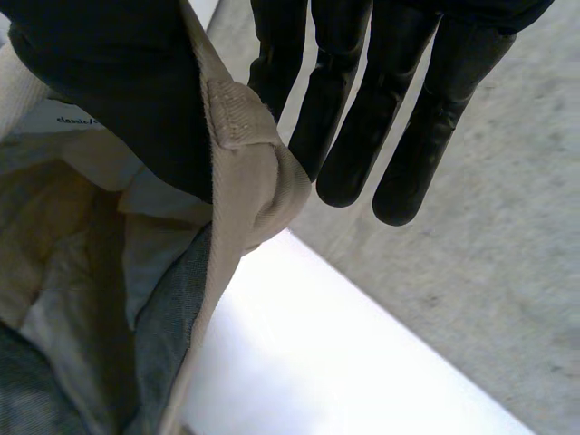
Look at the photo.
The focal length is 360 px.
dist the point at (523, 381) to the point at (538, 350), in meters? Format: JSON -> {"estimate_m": 0.060}
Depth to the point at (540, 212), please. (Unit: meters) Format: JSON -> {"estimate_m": 0.557}
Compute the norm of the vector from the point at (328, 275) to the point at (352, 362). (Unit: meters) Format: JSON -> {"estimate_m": 0.224}
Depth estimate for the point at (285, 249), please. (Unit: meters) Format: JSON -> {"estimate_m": 0.695}
